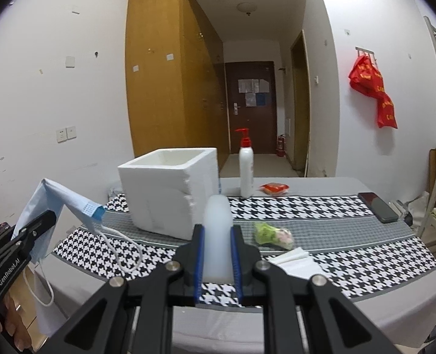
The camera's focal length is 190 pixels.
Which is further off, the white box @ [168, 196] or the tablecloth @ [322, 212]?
The tablecloth
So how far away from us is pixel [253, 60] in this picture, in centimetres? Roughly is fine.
337 centimetres
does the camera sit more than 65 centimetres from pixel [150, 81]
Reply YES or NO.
YES
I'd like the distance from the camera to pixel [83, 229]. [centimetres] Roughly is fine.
42 centimetres
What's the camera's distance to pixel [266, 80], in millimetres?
3477 millimetres
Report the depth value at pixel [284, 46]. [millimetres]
2757 millimetres
